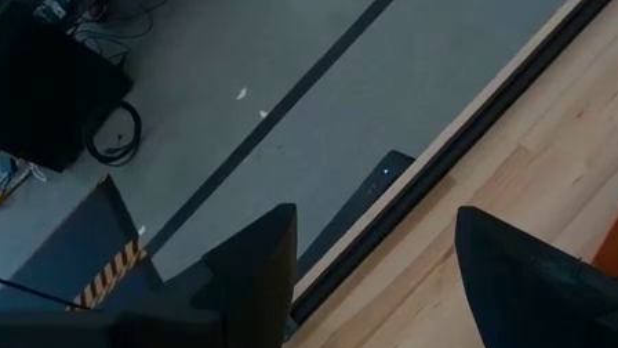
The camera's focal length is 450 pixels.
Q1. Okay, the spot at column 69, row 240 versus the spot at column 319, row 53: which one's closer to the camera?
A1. the spot at column 319, row 53

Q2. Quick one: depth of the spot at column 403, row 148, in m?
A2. 1.54 meters

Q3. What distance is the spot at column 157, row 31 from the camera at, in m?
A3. 2.57 meters

